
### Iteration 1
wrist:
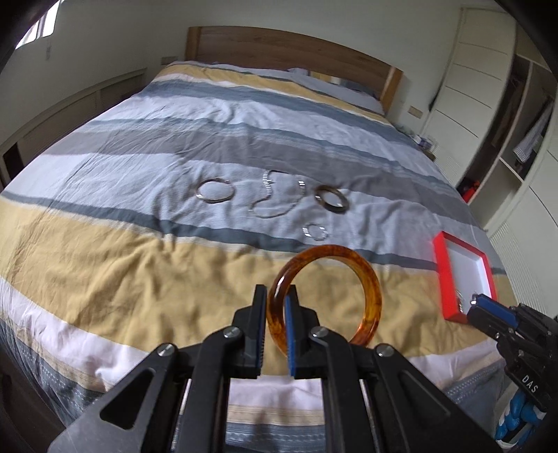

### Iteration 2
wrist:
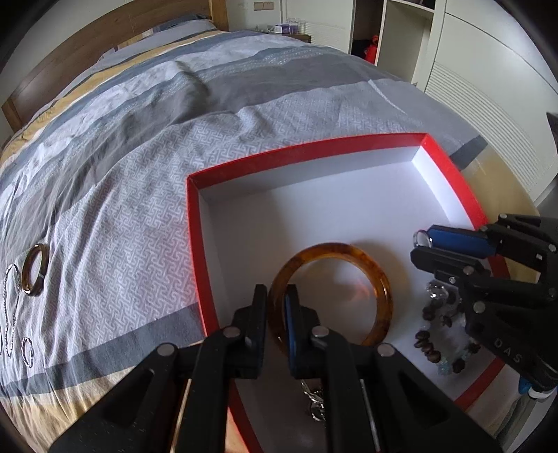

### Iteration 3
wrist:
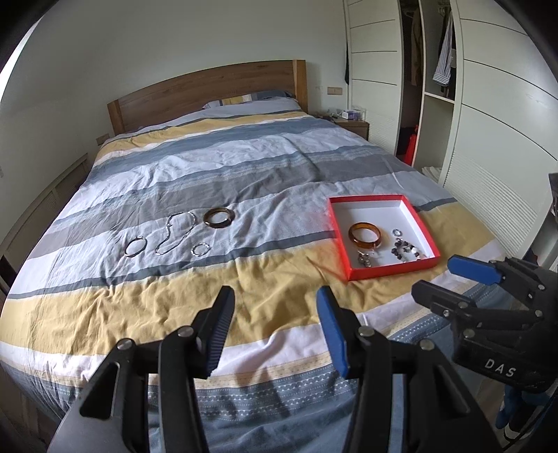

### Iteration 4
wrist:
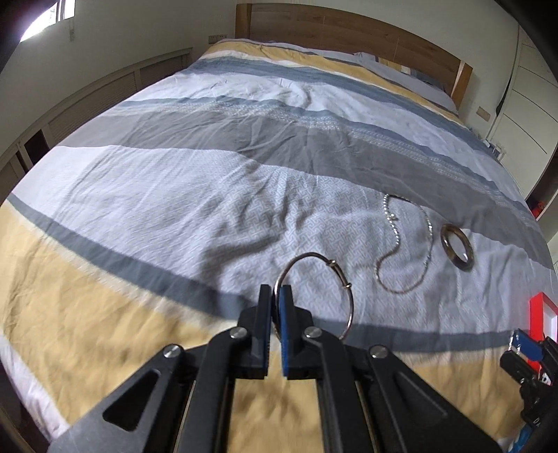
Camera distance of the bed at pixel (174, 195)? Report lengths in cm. 22.4
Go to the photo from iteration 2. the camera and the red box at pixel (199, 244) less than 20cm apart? Yes.
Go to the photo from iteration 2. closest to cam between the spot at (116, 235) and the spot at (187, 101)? spot at (116, 235)
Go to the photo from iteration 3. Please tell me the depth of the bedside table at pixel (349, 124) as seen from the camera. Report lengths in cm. 165.6
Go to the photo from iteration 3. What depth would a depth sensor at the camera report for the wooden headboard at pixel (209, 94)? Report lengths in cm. 150.8
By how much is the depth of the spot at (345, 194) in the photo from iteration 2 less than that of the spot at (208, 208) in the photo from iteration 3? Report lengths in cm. 39.8
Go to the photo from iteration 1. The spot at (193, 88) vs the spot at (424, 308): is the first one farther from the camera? Yes.
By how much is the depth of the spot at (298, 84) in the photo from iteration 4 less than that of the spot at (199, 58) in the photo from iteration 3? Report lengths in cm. 70.1
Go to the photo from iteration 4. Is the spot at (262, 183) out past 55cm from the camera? No.
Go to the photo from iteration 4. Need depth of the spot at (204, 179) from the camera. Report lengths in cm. 24.4
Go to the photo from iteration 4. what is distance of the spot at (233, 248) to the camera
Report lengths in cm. 19.3
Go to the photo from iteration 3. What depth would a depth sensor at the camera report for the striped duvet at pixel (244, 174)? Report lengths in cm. 67.8
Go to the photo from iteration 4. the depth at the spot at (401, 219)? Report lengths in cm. 24.1
